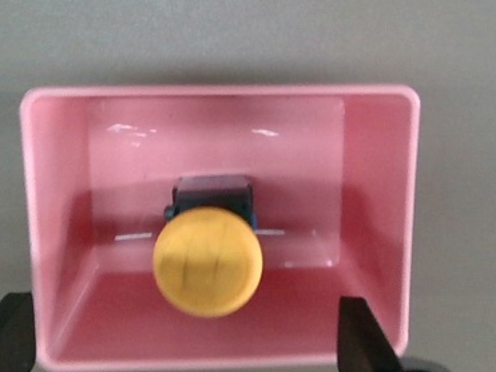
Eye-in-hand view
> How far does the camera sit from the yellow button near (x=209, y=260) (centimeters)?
Roughly 17.9 cm.
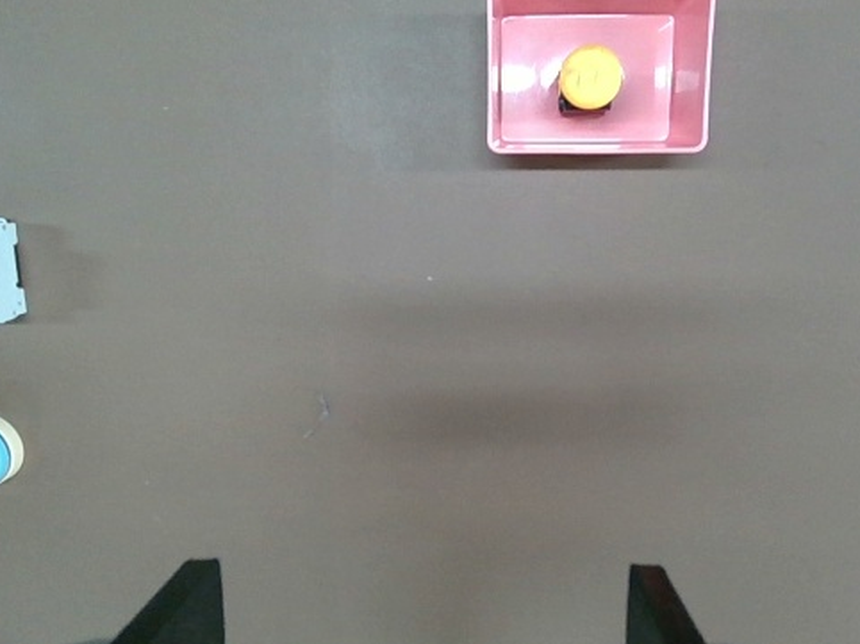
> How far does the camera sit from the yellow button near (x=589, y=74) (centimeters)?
Roughly 42.7 cm.
